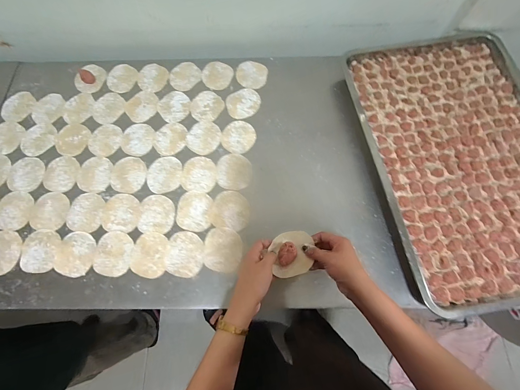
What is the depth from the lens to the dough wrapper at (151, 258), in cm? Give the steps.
Edges: (150, 232), (150, 279)
Real size across the line of sight ≈ 9.3 cm
Size in pixels = 279 − 232 = 47 px
Focal length ≈ 260 px
Depth = focal length × real size / size in pixels = 260 × 9.3 / 47 = 51.4 cm
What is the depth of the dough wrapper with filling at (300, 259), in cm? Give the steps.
Edges: (291, 231), (291, 277)
Real size across the line of sight ≈ 8.0 cm
Size in pixels = 277 − 231 = 46 px
Depth = focal length × real size / size in pixels = 260 × 8.0 / 46 = 45.2 cm
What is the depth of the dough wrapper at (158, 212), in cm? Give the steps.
Edges: (160, 194), (160, 233)
Real size across the line of sight ≈ 8.1 cm
Size in pixels = 233 − 194 = 39 px
Depth = focal length × real size / size in pixels = 260 × 8.1 / 39 = 54.0 cm
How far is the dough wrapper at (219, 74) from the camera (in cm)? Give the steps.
Edges: (201, 75), (234, 75)
Real size across the line of sight ≈ 8.2 cm
Size in pixels = 234 − 201 = 33 px
Depth = focal length × real size / size in pixels = 260 × 8.2 / 33 = 64.6 cm
